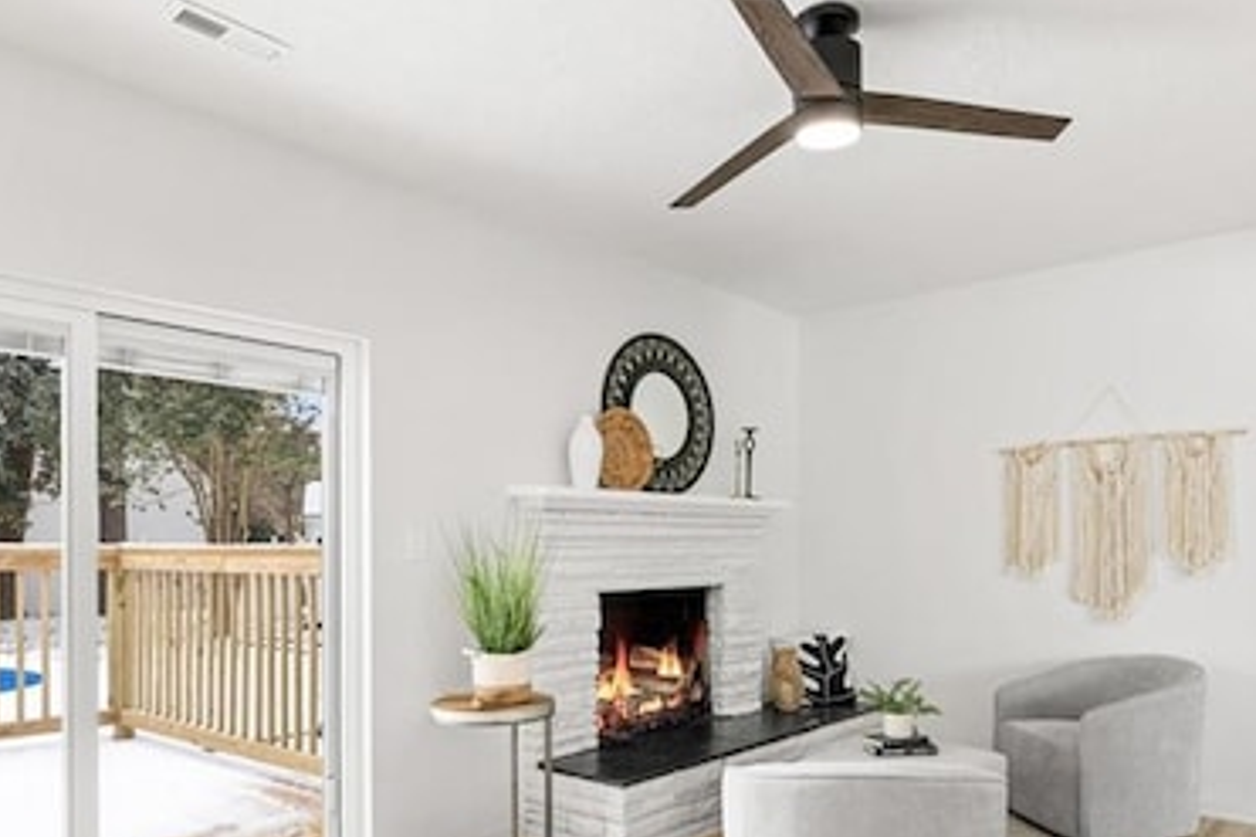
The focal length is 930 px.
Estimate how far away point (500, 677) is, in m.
3.344
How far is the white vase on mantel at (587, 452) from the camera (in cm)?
415.6
